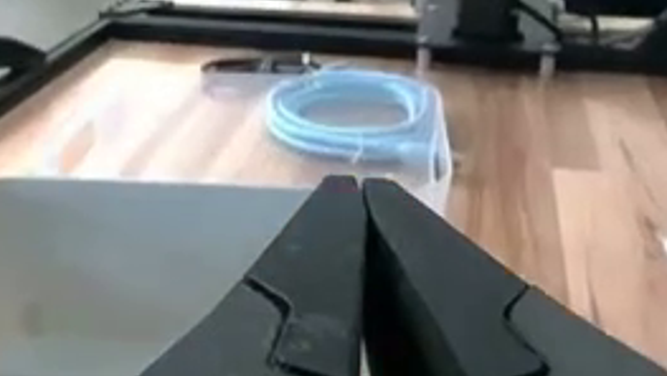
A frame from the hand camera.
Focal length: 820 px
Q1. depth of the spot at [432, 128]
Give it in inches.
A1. 22.5

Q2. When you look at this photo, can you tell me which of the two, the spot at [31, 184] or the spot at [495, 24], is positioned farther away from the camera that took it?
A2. spot at [495, 24]

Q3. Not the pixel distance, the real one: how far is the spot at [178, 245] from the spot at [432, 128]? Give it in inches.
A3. 10.0

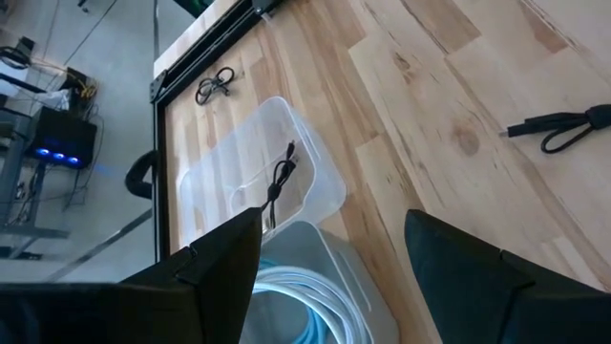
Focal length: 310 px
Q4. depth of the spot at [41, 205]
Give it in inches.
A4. 118.3

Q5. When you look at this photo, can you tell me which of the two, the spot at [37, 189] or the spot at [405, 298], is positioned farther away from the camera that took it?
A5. spot at [37, 189]

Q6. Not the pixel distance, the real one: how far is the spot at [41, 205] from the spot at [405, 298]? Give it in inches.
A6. 151.0

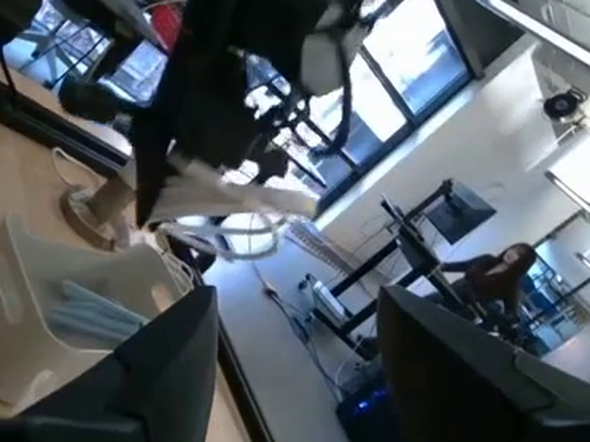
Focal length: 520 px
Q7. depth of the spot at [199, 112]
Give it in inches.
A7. 14.2

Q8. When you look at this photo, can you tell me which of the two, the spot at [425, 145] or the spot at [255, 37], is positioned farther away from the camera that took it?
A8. spot at [425, 145]

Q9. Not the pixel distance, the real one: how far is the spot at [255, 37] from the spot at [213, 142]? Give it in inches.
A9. 3.1

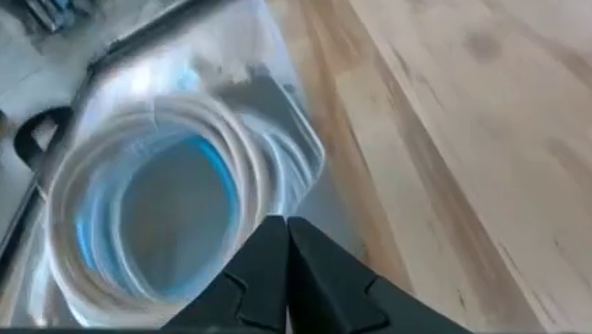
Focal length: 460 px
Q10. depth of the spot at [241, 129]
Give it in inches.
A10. 9.4

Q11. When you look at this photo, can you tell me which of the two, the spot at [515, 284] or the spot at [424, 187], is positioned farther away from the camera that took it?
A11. spot at [424, 187]

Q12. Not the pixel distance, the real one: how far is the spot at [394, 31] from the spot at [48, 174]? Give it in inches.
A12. 17.1

